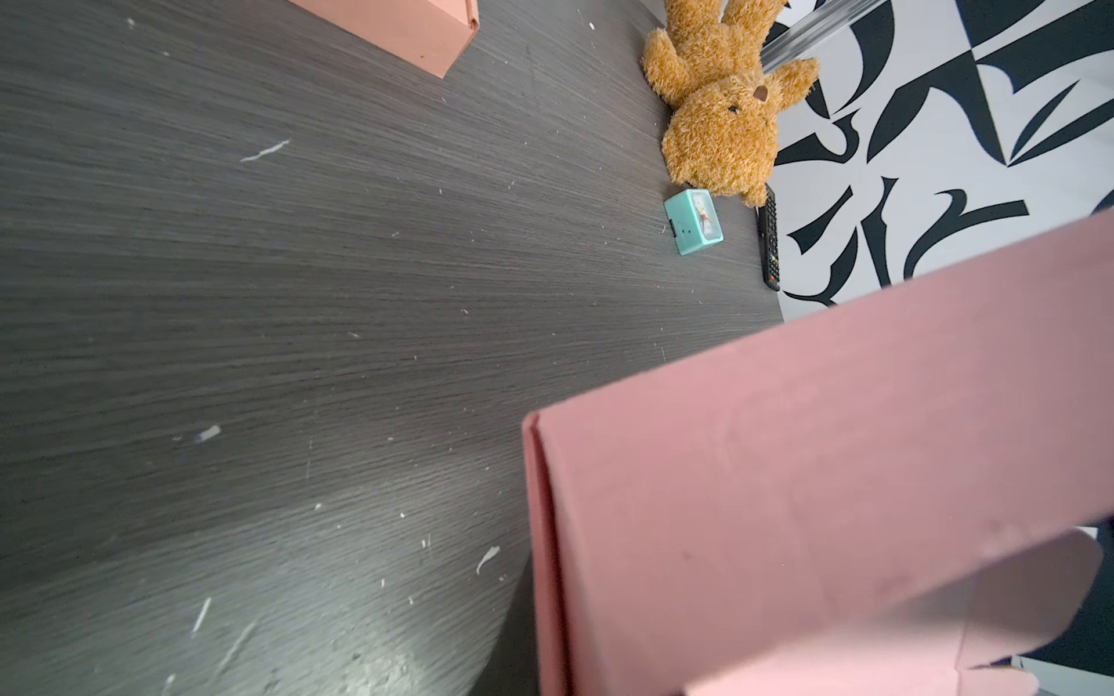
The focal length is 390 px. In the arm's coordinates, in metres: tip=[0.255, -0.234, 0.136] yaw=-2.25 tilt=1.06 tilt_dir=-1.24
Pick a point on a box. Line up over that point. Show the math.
Box: pixel (690, 209)
Where the gripper would land: (381, 529)
Offset right in the picture ≈ 0.260 m
Offset up in the picture ≈ 0.277 m
Picture right, in the arm's axes = (cos(yaw), sin(yaw)) = (cos(-2.25), sin(-2.25)) = (-0.628, -0.778)
Picture up, in the arm's axes = (-sin(yaw), cos(yaw)) = (0.778, -0.628)
Move = offset right · picture right + offset up · picture up = 0.260 · (-0.628, -0.778) + 0.277 · (0.778, -0.628) = (0.052, -0.376) m
Goal = tip + move = (0.255, -0.234) + (0.052, -0.376) = (0.307, -0.610) m
Distance to move = √(0.052² + (-0.376)²) = 0.380 m
Lined up before moving (within 0.02 m)? 0.380 ≥ 0.02, so no
